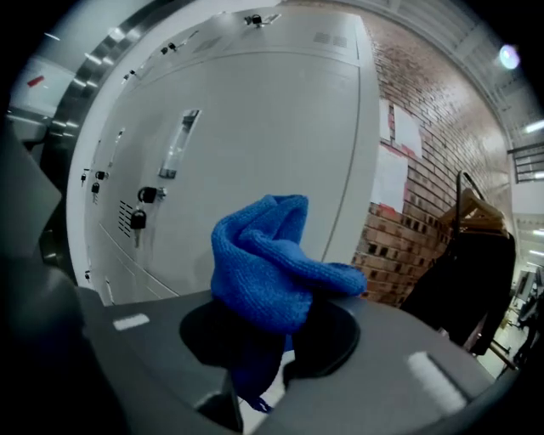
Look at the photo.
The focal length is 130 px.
Q: From the camera, how far is the door located at x=272, y=154? Use mm.
A: about 124 mm
Q: What's the length of the vector from the blue cloth located at x=268, y=259 to the door located at x=272, y=154? Use mm.
A: about 106 mm
Q: I'd like to know the distance between the spot at pixel x=314, y=183 and the spot at pixel x=344, y=183. Use mm.
A: about 30 mm
Q: The spot at pixel x=297, y=257 vs the spot at pixel x=344, y=183, which is nearer the lens?
A: the spot at pixel x=297, y=257
Q: Measure the spot at pixel x=158, y=197 to the spot at pixel x=256, y=195, straight line. Use mm.
A: about 146 mm
